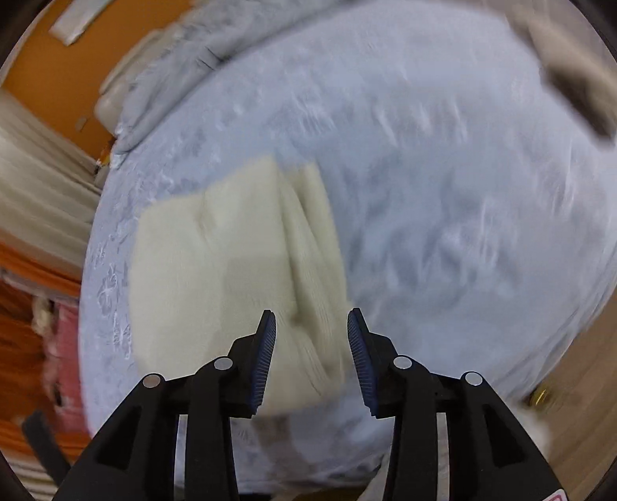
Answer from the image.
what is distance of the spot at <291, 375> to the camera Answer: Roughly 162 mm from the viewpoint.
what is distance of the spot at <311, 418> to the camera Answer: Roughly 182 mm from the viewpoint.
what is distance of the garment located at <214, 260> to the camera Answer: Roughly 215 mm from the viewpoint.
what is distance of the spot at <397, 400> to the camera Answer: Roughly 61 mm from the viewpoint.
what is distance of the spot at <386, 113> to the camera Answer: Roughly 273 mm from the viewpoint.
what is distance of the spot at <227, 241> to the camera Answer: Roughly 220 mm from the viewpoint.
